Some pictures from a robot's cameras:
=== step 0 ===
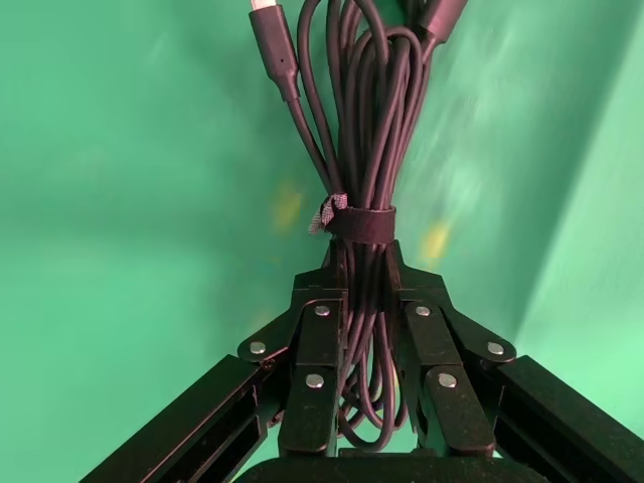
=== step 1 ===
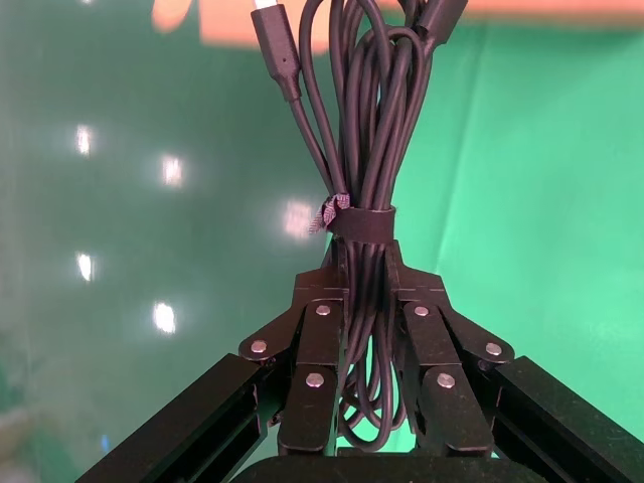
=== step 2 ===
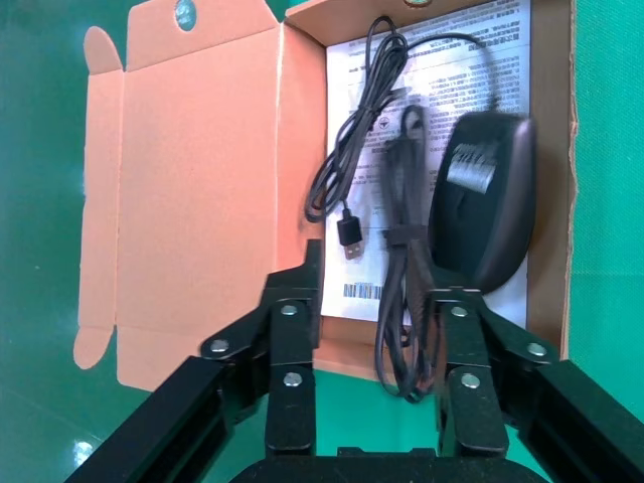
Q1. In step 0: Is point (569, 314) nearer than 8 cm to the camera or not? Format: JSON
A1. {"estimate": false}

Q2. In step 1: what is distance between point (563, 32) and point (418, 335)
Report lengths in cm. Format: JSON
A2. {"estimate_cm": 27.1}

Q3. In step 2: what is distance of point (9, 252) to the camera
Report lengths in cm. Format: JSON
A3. {"estimate_cm": 60.3}

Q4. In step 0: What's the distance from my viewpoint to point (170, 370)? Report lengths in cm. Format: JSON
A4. {"estimate_cm": 21.7}

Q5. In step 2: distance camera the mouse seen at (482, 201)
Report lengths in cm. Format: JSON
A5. {"estimate_cm": 21.0}

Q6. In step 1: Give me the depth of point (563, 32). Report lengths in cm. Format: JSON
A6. {"estimate_cm": 28.2}

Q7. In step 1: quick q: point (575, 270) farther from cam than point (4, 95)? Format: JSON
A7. {"estimate": false}

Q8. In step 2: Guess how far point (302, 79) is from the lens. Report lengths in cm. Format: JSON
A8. {"estimate_cm": 29.2}

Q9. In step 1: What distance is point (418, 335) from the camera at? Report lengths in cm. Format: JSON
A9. {"estimate_cm": 11.1}

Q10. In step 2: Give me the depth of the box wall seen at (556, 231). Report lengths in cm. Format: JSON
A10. {"estimate_cm": 21.5}

